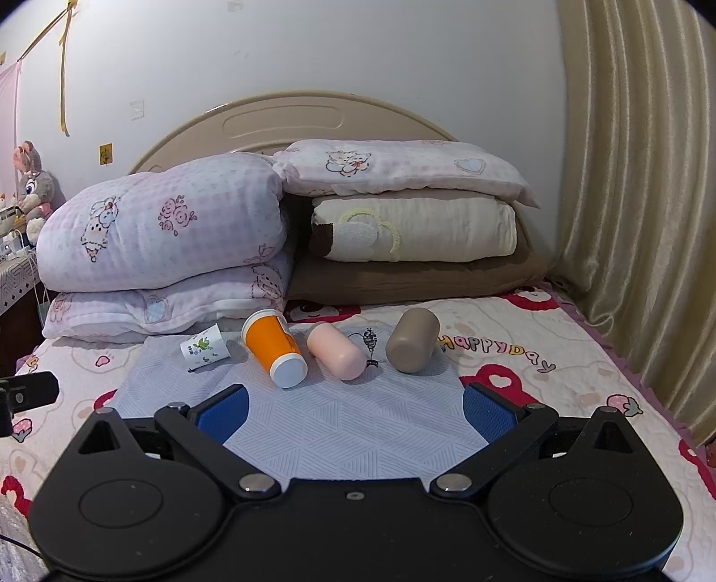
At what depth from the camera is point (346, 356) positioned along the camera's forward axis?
0.510m

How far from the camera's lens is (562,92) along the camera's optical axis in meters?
0.920

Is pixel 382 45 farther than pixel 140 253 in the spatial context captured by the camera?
Yes

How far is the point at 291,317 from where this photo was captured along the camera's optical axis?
2.477ft

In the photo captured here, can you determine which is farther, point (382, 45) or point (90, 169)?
point (90, 169)

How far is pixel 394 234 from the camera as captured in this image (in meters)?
0.693

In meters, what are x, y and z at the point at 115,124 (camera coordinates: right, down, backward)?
(-0.952, -0.745, -0.919)

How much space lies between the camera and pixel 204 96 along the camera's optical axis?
92.1 cm

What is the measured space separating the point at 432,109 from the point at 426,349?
0.905 m

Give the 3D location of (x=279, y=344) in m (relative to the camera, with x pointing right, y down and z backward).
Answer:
(-0.117, 0.052, -0.519)

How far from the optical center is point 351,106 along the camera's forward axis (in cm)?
92.7

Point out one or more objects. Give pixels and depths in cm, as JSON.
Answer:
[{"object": "taupe cup", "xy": [413, 339], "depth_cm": 51.5}, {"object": "pink cup", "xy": [336, 352], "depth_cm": 52.0}]

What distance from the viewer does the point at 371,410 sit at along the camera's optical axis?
46.9cm

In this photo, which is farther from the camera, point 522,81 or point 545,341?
point 522,81

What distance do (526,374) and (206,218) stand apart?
655 millimetres

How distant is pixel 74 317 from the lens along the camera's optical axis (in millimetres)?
566

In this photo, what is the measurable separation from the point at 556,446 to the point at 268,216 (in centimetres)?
60.5

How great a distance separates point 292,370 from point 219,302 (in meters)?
0.232
